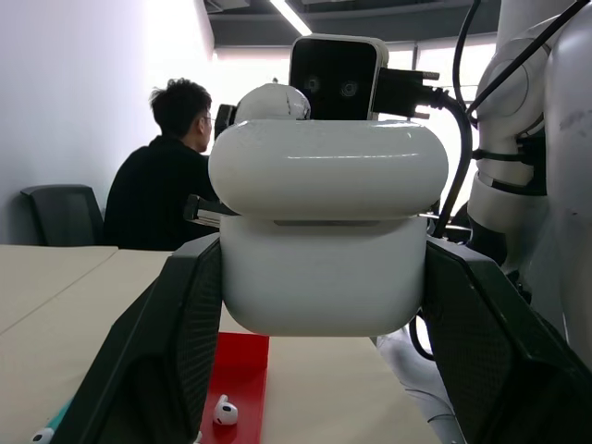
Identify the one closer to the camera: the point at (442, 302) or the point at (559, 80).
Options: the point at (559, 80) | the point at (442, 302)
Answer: the point at (442, 302)
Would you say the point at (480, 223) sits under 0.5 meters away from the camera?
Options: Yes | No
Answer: Yes
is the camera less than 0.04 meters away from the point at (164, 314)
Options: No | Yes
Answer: No
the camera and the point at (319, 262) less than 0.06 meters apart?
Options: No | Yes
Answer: No
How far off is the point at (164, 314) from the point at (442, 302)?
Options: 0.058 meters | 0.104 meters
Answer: 0.058 meters
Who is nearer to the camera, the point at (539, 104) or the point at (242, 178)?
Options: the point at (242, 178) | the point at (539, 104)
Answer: the point at (242, 178)
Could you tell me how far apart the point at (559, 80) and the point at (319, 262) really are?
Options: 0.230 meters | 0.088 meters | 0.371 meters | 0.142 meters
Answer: 0.230 meters
